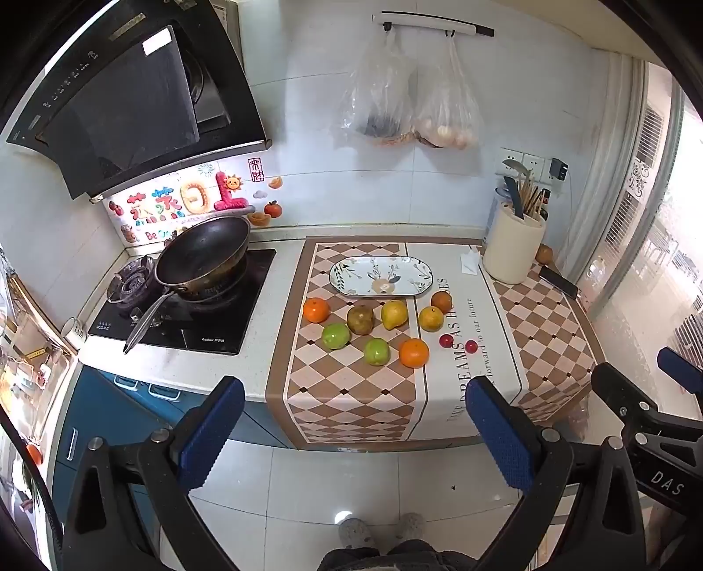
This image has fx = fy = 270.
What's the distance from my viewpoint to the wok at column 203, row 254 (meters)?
Looking through the camera, the wok at column 203, row 254 is about 0.746 meters away.

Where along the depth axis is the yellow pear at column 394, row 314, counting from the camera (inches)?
The estimated depth of the yellow pear at column 394, row 314 from the camera is 23.4 inches.

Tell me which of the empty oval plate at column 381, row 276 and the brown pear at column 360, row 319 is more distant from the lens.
Of the empty oval plate at column 381, row 276 and the brown pear at column 360, row 319, the more remote from the camera is the empty oval plate.

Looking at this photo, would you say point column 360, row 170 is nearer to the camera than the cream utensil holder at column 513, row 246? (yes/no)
No

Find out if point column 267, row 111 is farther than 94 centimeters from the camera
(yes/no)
No

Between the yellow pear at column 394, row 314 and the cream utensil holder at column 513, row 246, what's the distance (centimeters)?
The distance from the yellow pear at column 394, row 314 to the cream utensil holder at column 513, row 246 is 38.6 centimeters.

